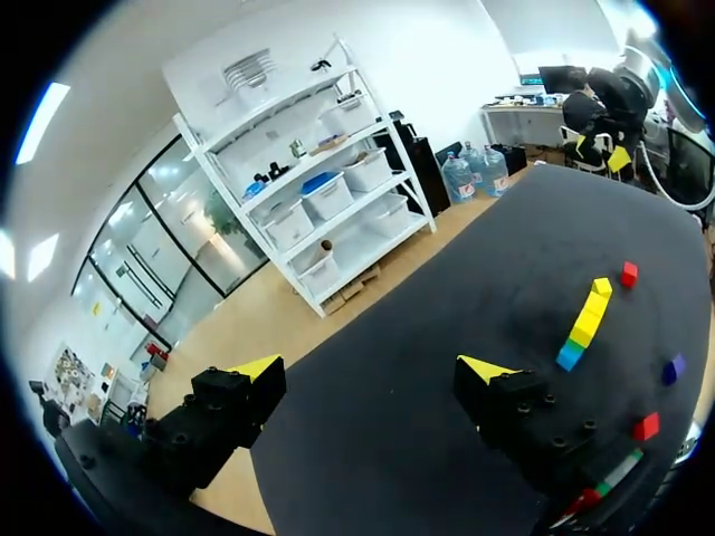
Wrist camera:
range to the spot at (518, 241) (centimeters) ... 43.3
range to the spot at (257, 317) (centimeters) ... 209.3
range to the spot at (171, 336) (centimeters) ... 256.6
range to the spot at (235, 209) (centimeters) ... 116.1
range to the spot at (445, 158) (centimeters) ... 202.2
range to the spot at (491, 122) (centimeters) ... 213.7
